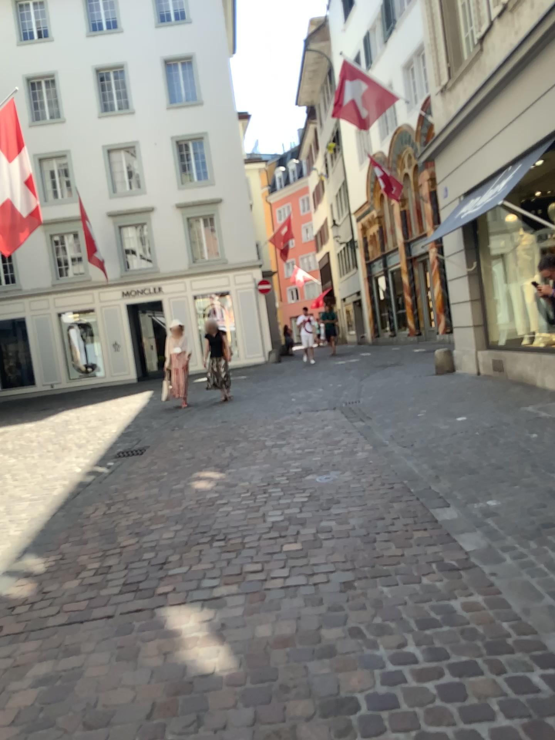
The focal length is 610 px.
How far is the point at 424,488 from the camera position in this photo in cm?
440

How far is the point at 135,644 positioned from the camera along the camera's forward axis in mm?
2582

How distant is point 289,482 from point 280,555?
1497mm

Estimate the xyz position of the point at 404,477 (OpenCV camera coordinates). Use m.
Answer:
(0.98, 0.85, 4.76)

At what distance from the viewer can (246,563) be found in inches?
130

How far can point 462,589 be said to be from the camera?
277 cm

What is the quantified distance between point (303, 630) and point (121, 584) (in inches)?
48.1

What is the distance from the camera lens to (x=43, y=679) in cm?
242

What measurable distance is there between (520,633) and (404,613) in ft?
1.51

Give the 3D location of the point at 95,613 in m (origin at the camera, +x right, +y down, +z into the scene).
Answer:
(-0.89, 1.19, 2.98)

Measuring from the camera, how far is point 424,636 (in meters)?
2.40

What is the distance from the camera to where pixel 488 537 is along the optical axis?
132 inches

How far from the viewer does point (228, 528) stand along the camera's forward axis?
3.92 meters

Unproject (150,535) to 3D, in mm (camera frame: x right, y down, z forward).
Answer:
(-843, 1097, 4035)

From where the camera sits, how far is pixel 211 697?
2.14 meters
